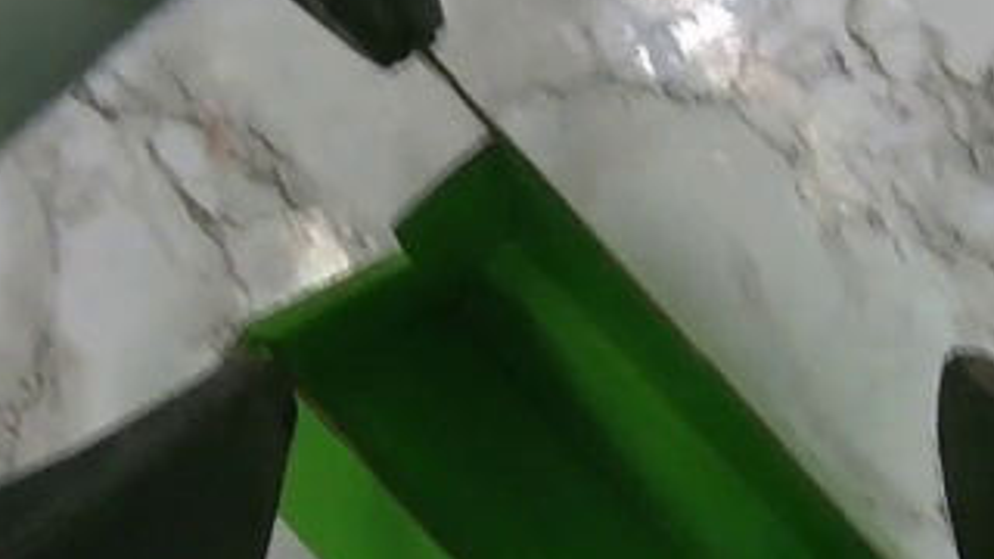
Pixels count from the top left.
Query: how much left or right till im lined up with the green box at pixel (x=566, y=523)
Measure in centimetres.
Result: left 1.1 cm
Query: If the gripper moves 1 cm in the direction it points, is it still short of the green box, or not? Reply YES or NO.
Result: YES
